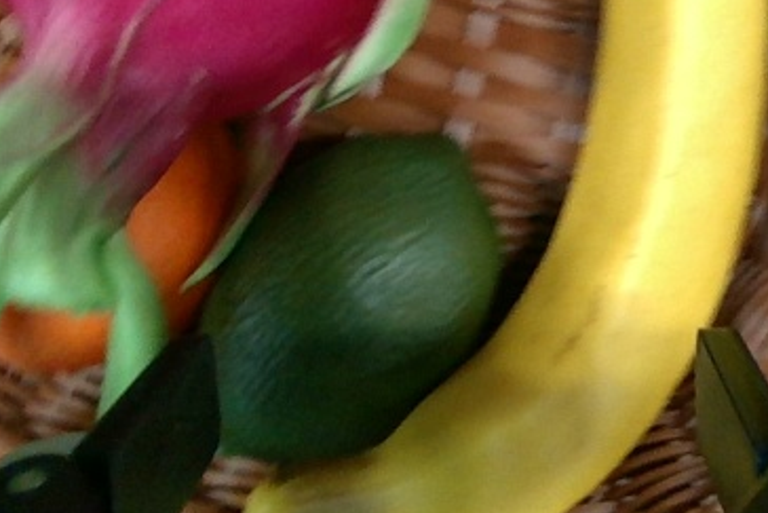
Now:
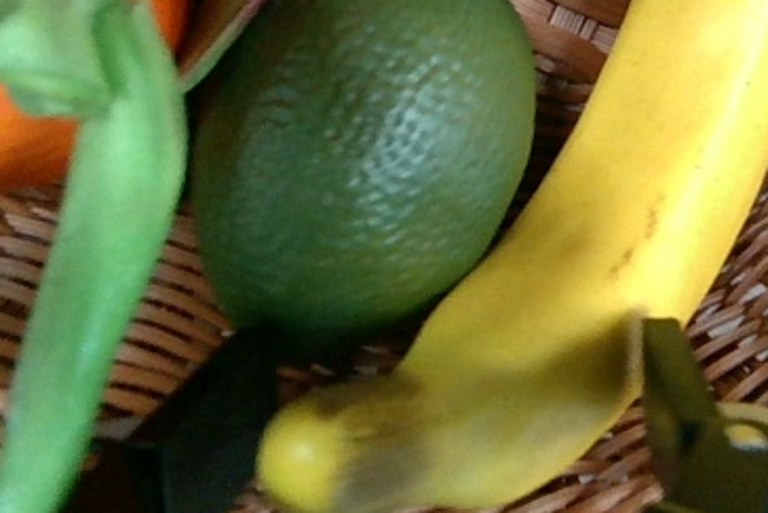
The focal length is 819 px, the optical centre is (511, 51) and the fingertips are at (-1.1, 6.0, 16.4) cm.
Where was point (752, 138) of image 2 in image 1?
[691, 219]
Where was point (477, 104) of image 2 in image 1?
[431, 260]
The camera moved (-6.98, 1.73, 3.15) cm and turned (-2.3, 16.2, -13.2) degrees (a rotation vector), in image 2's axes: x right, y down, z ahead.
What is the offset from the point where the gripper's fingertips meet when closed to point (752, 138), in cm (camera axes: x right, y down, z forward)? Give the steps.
Match in image 1: (691, 219)
Lens distortion: small
Corrected for the turn = (691, 219) rotated by (2.3, -16.2, 13.2) degrees = (420, 192)
Shift in x = 420 − 752 = -332 px
Pixels from centre = 420 − 511 = -91 px
Depth = (focal length × move right − pixels from centre × move ahead) / shift = (819 × (-6.98) − (-91) × 3.15) / (-332) = (-5716.62 − (-286.65)) / (-332) = -5429.97 / (-332) = 16.4 cm
Right of the camera = (x − centre x) × depth / focal length = (752 − 511) × 16.4 / 819 = 4.8 cm
Down from the camera = (y − centre y) × depth / focal length = (138 − 51) × 16.4 / 819 = 1.7 cm
Offset = (right, down, depth) − fingertips = (4.8, 1.7, 16.4) − (-1.1, 6.0, 16.4) = (5.9, -4.3, 0.0) cm
Between the fingers? no
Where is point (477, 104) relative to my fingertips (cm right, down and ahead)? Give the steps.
Match in image 1: (431, 260)
Lens distortion: small
Corrected for the turn = (431, 260) rotated by (2.3, -16.2, 13.2) degrees = (141, 187)
Shift in x = 141 − 477 = -336 px
Pixels from centre = 141 − 511 = -370 px
Depth = (focal length × move right − pixels from centre × move ahead) / shift = (819 × (-6.98) − (-370) × 3.15) / (-336) = (-5716.62 − (-1165.5)) / (-336) = -4551.12 / (-336) = 13.5 cm
Right of the camera = (x − centre x) × depth / focal length = (477 − 511) × 13.5 / 819 = -0.6 cm
Down from the camera = (y − centre y) × depth / focal length = (104 − 51) × 13.5 / 819 = 0.9 cm
Offset = (right, down, depth) − fingertips = (-0.6, 0.9, 13.5) − (-1.1, 6.0, 16.4) = (0.5, -5.1, -2.9) cm
Between the fingers? no
